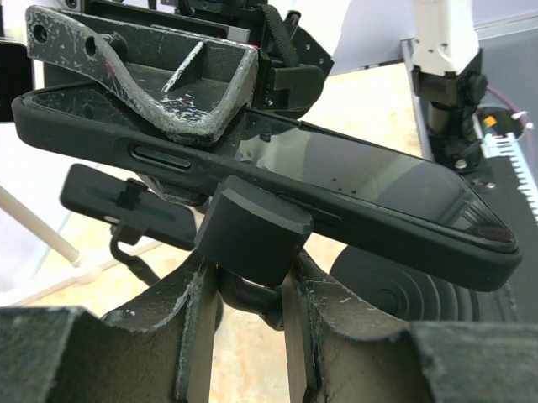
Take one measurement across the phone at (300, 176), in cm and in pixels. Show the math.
Physical size: about 14.8 cm
Edge pixels: (38, 90), (517, 247)
Apparent size = sqrt((517 - 38)^2 + (247 - 90)^2) = 504 px
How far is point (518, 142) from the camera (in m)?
0.539
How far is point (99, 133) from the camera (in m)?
0.102
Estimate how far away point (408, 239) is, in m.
0.090
